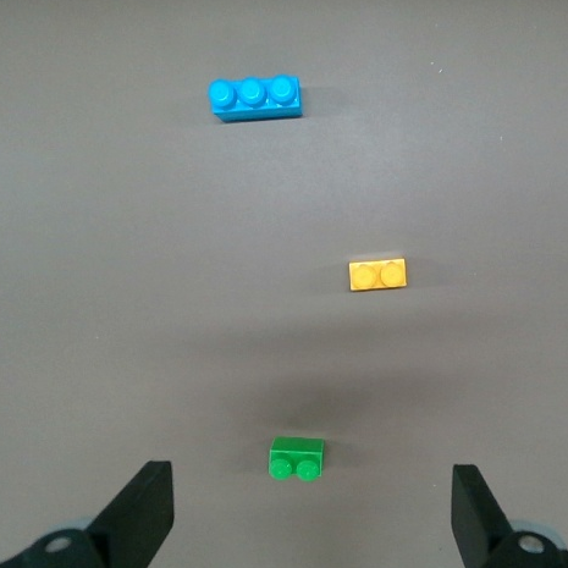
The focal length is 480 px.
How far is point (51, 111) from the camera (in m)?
0.537
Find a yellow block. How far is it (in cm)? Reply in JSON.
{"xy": [378, 275], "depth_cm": 52.9}
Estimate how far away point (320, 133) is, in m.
0.542
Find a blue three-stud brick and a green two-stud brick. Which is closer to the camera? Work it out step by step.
Blue three-stud brick: pixel (257, 97), depth ~ 48.6 cm
Green two-stud brick: pixel (298, 458), depth ~ 56.0 cm
Depths: 48.6 < 56.0
Closer to the camera: blue three-stud brick
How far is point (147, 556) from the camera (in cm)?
13.1
